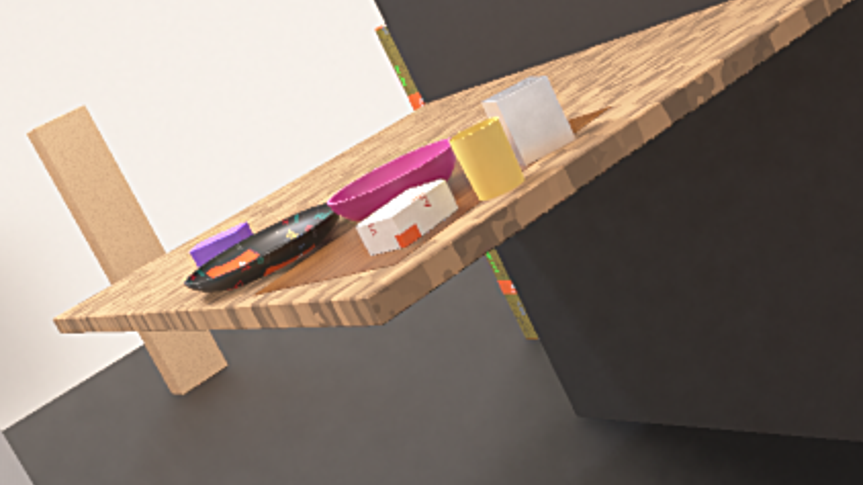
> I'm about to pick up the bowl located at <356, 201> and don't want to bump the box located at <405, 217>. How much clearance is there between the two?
1 in
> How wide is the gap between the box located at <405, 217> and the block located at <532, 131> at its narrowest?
4 in
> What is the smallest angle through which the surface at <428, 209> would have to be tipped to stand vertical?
0 deg
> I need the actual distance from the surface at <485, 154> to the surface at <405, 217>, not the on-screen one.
4 in
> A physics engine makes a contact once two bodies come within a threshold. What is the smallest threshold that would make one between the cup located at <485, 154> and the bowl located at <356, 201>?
3 in
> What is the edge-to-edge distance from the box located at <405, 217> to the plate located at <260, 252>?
6 in
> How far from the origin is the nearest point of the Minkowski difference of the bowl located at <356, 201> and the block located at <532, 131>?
2 in
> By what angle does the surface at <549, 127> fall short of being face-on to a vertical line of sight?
90 deg
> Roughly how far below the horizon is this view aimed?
12 deg
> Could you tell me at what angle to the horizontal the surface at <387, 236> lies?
90 deg
